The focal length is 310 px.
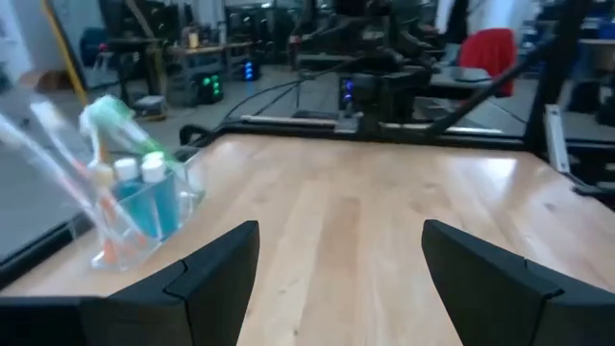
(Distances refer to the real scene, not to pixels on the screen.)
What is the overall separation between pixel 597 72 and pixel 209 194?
19.697 feet

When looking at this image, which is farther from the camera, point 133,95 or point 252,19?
point 252,19

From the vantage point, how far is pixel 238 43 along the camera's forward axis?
5692 mm

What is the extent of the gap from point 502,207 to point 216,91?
16.128 ft

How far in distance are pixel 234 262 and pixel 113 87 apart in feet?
19.555

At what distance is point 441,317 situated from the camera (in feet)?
0.923

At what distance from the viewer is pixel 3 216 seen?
196.5 centimetres

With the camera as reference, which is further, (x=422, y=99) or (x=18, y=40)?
(x=18, y=40)

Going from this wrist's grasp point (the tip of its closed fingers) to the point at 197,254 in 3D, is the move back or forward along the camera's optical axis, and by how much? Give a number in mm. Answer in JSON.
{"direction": "back", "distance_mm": 32}

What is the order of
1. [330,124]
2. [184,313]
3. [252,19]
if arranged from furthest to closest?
1. [252,19]
2. [330,124]
3. [184,313]

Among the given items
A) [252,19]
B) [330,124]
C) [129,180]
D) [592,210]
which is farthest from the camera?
[252,19]

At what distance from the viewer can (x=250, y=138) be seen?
0.750 m

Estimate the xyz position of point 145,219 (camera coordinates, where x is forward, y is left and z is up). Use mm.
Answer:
(359, 191, -51)

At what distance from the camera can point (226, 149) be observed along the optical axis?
26.73 inches

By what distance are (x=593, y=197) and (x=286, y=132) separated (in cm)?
59.6

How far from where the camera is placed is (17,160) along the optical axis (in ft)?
9.017

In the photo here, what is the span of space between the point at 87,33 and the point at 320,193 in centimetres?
588.3

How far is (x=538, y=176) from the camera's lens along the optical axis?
1.855 ft

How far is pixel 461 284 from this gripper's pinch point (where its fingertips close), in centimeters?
4.2

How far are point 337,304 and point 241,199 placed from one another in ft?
0.807

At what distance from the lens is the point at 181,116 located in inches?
161.62

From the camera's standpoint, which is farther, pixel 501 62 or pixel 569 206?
pixel 501 62

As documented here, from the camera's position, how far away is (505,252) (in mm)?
79

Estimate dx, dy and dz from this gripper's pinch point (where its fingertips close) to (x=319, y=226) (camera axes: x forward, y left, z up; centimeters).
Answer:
(30.6, -0.3, -4.8)

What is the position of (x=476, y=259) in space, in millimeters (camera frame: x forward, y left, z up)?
(77, -41, -21)

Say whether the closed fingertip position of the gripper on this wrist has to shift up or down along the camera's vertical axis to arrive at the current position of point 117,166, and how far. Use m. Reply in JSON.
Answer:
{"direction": "up", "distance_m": 0.030}

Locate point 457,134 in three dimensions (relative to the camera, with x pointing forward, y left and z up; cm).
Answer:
(73.1, -34.9, 9.9)
